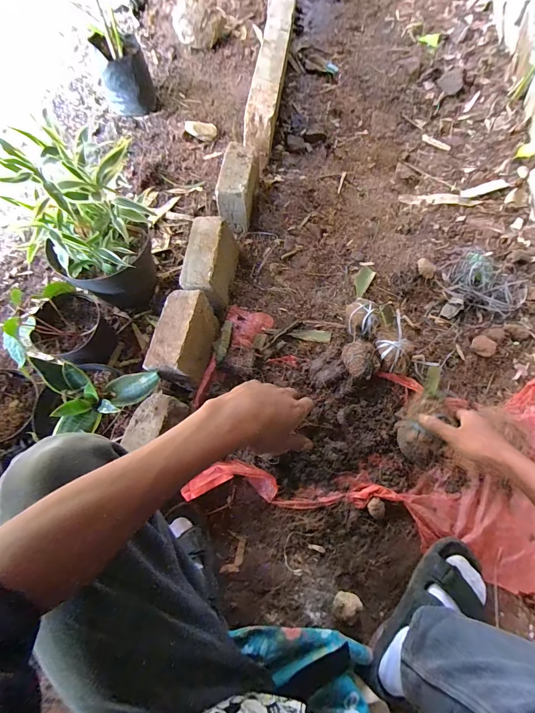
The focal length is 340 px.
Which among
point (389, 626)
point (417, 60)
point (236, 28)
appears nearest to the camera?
point (389, 626)

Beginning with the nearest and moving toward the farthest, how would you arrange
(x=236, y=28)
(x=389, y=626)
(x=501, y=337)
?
(x=389, y=626)
(x=501, y=337)
(x=236, y=28)

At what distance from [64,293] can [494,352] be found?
0.990 meters

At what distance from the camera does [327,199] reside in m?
0.987

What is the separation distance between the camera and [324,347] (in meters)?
0.805

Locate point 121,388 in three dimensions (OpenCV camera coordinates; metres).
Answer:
(-0.285, 0.063, 0.661)

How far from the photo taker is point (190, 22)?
1174mm

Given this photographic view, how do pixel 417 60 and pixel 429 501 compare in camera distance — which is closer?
pixel 429 501

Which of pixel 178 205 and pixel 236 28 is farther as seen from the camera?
pixel 236 28

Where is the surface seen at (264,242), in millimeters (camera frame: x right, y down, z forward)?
(-8, -311, 922)

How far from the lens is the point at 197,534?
2.063 ft

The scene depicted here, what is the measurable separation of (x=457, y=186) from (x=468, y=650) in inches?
42.29

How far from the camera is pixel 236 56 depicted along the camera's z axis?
122.9cm

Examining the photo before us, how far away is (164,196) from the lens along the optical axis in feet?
3.235

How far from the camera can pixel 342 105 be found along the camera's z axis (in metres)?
1.117

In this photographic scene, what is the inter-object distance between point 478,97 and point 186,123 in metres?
0.959

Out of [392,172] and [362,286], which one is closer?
[362,286]

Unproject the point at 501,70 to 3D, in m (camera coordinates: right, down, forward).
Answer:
(0.783, -0.956, 1.132)

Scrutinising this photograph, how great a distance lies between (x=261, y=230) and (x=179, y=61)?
32.43 inches

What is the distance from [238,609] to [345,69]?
5.207 feet

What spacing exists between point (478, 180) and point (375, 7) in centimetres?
88.8

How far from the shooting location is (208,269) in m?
0.734

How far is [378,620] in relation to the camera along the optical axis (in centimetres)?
61.8
